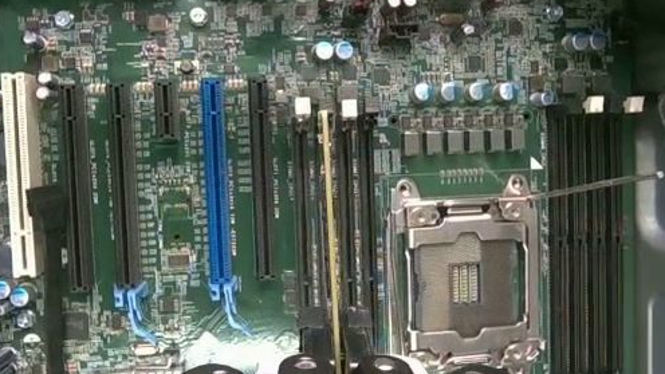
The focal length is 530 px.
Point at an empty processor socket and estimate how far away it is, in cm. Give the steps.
Pixel: (468, 275)
Opposite edges: (407, 273), (540, 279)
Size in pixels = sqrt((540 - 407)**2 + (279 - 273)**2) = 133 px
Real size ~ 6.8 cm
Distance from the camera = focal length * real size / size in pixels = 530 * 6.8 / 133 = 27.1 cm
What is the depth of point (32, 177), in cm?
22.5
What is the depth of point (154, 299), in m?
0.243
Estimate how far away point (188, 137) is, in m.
0.242
